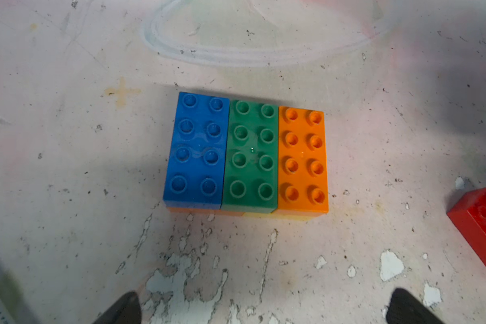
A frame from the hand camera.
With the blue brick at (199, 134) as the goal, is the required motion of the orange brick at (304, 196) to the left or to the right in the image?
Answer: left
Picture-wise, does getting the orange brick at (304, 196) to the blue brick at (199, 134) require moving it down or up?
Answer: up
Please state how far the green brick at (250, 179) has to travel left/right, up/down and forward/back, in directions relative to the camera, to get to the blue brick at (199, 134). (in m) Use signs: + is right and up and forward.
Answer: -0.03, 0.02, 0.00
